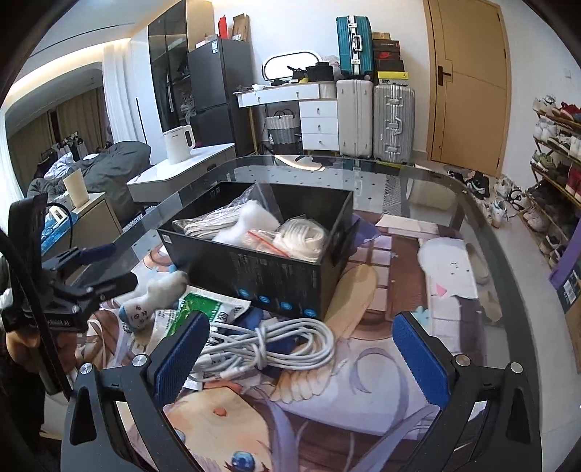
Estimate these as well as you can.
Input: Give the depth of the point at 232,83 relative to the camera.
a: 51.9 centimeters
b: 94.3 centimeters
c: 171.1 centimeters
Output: c
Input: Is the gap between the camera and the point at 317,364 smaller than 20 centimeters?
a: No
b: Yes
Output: b
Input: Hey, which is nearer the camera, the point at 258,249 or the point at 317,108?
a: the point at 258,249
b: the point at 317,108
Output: a
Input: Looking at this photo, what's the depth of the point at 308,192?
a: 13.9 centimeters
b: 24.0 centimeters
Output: b
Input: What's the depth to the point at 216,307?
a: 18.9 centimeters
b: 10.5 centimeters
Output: a
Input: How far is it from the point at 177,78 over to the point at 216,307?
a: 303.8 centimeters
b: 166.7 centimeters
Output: a
